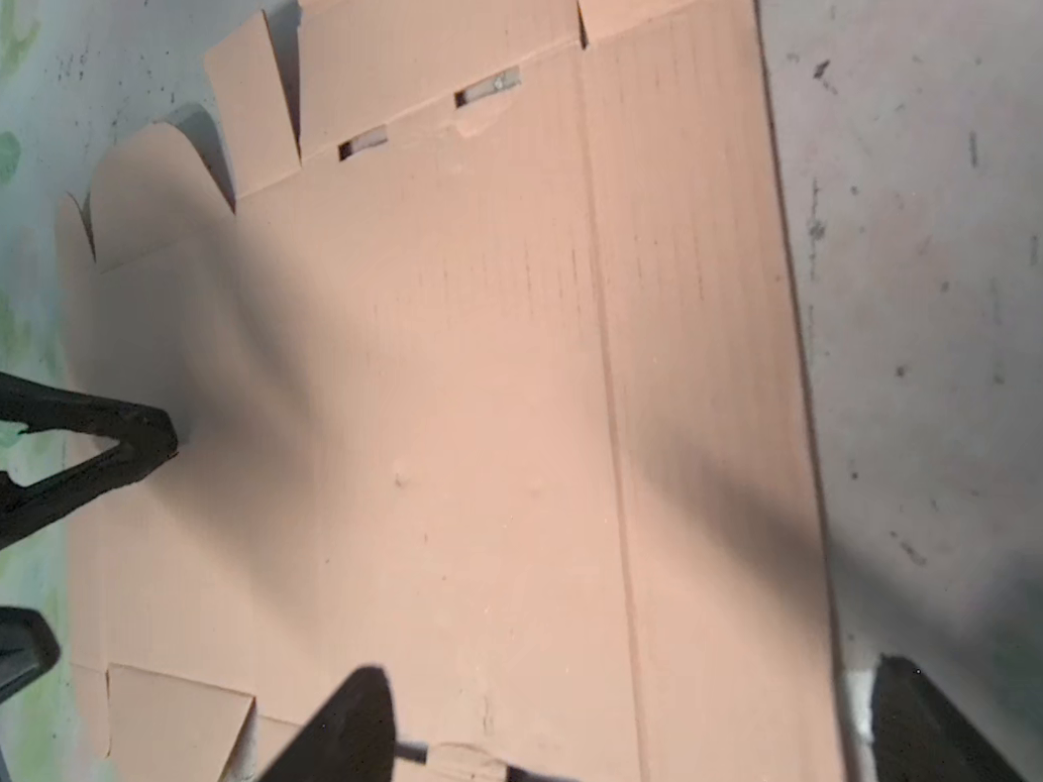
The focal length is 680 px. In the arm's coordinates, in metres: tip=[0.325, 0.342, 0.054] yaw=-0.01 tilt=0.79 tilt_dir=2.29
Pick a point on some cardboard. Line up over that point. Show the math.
Cardboard: pixel (466, 349)
Spot straight below the gripper: (731, 617)
Gap right in the picture ≈ -0.066 m
Gap up in the picture ≈ 0.047 m
Picture right, in the arm's axes = (cos(yaw), sin(yaw)) = (cos(-0.01), sin(-0.01)) = (1.000, -0.010)
Picture up, in the arm's axes = (-sin(yaw), cos(yaw)) = (0.010, 1.000)
Move = gap right × picture right + gap up × picture up = -0.066 × (1.000, -0.010) + 0.047 × (0.010, 1.000) = (-0.066, 0.048) m
New position = tip + move = (0.325, 0.342) + (-0.066, 0.048) = (0.259, 0.390) m
Length of the move = √((-0.066)² + 0.048²) = 0.082 m
Lined up before moving (within 0.02 m)? 0.082 ≥ 0.02, so no
